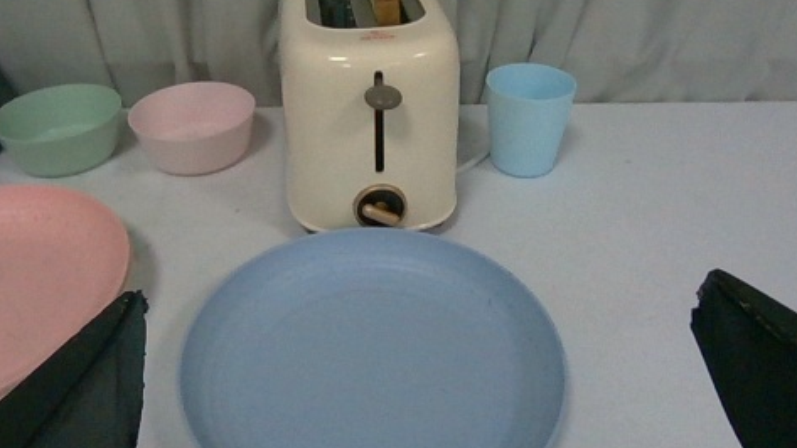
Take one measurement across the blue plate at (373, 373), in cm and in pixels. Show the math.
Real span: about 21.9 cm
Edge pixels: (181, 382), (565, 382)
Span in pixels = 565 - 181 = 384 px
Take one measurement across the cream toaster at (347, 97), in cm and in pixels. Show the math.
Real span: about 12.5 cm
Edge pixels: (283, 99), (456, 96)
Span in pixels = sqrt((456 - 283)^2 + (99 - 96)^2) = 173 px
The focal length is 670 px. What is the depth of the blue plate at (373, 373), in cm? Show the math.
Distance from the camera = focal length * real span / span in pixels = 670 * 21.9 / 384 = 38.2 cm
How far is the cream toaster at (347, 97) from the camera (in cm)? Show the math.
Distance from the camera = focal length * real span / span in pixels = 670 * 12.5 / 173 = 48.4 cm
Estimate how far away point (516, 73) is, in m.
0.618
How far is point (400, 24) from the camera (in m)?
0.514
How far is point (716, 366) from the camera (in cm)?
9.4
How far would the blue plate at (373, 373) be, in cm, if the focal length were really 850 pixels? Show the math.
Distance from the camera = focal length * real span / span in pixels = 850 * 21.9 / 384 = 48.5 cm
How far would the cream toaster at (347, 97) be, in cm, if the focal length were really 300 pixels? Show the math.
Distance from the camera = focal length * real span / span in pixels = 300 * 12.5 / 173 = 21.7 cm
